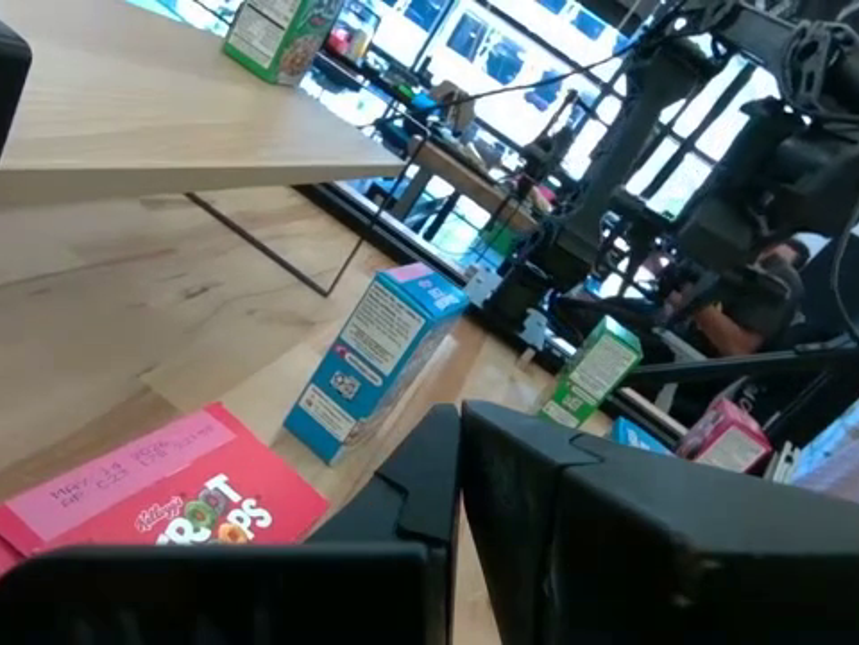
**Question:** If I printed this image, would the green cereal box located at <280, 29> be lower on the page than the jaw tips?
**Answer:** No.

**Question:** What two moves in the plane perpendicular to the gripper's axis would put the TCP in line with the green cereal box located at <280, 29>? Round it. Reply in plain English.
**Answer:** Shift 10 cm left and 12 cm up.

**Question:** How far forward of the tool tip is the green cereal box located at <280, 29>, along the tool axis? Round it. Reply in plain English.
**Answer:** Roughly 37 cm.

